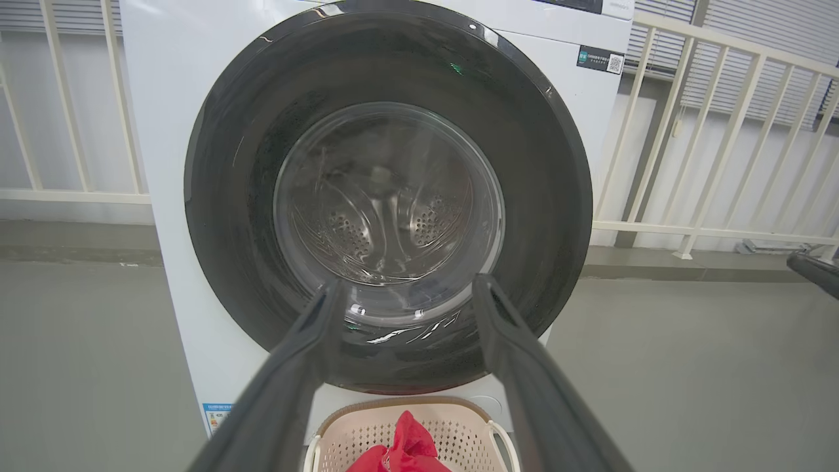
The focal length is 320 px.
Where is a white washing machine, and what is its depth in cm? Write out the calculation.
Location: (374, 130)
Edges: (155, 218), (590, 218)
Apparent size = 590 - 155 = 435 px
Physical size: about 57.0 cm
Distance = focal length * physical size / apparent size = 320 * 57.0 / 435 = 41.9 cm
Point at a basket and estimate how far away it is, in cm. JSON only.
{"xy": [359, 427], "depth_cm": 51.7}
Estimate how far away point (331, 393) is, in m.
0.545
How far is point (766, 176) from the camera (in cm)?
165.5
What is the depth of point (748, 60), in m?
1.413
